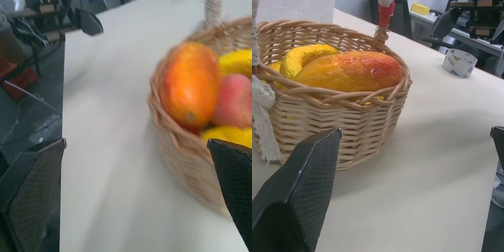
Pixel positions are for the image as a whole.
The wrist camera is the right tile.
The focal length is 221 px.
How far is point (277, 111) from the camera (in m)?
0.185
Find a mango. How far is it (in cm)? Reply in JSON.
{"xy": [350, 71], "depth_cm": 20.9}
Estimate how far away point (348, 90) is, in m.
0.207
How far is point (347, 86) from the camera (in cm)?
20.6
